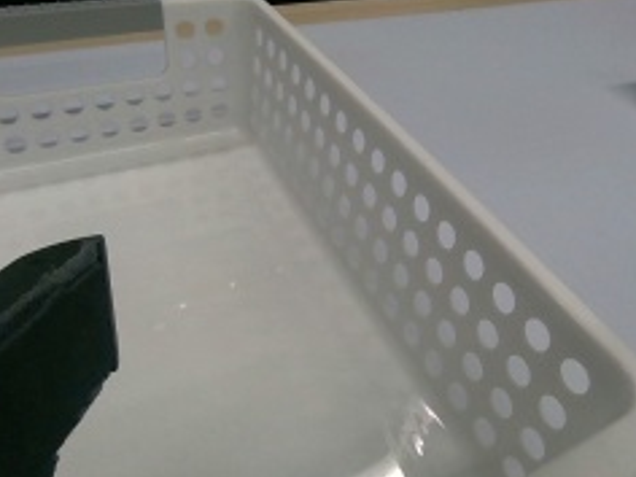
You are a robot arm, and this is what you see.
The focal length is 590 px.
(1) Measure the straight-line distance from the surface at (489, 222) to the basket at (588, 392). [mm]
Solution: 51 millimeters
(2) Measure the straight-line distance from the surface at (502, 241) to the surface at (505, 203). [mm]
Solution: 147 millimeters
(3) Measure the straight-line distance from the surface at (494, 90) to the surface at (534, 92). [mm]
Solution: 29 millimeters
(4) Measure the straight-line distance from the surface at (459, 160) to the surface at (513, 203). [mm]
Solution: 43 millimeters
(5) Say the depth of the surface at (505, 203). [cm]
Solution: 29.6 centimeters
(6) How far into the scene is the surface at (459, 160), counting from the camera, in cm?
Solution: 32.4 centimeters
